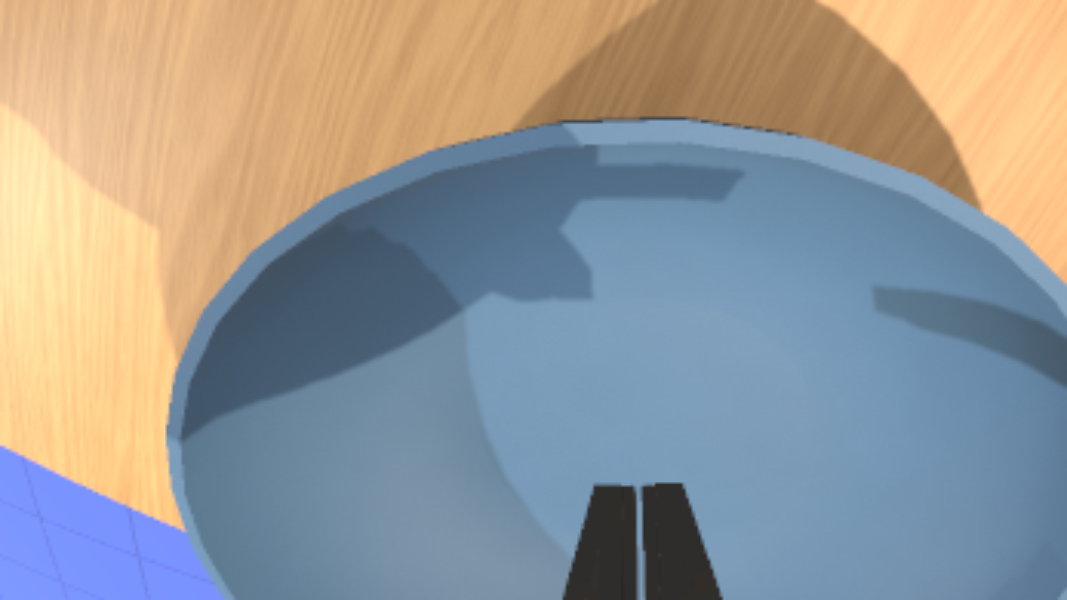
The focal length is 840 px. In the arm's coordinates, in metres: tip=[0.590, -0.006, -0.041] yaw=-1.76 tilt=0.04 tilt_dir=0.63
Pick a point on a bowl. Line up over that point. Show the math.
Bowl: pixel (647, 349)
Where the gripper would land: (641, 341)
Offset right in the image ≈ 0.000 m
Offset up in the image ≈ -0.002 m
Image right, in the arm's axes = (cos(yaw), sin(yaw)) = (cos(-1.76), sin(-1.76)) = (-0.188, -0.982)
Image up, in the arm's axes = (-sin(yaw), cos(yaw)) = (0.982, -0.188)
Move = offset right × image right + offset up × image up = 0.000 × (-0.188, -0.982) + (-0.002) × (0.982, -0.188) = (-0.002, 0.000) m
New position = tip + move = (0.590, -0.006) + (-0.002, 0.000) = (0.588, -0.006) m
Length of the move = √((-0.002)² + 0.000²) = 0.002 m
Lined up before moving (within 0.02 m)? 0.002 < 0.02, so yes
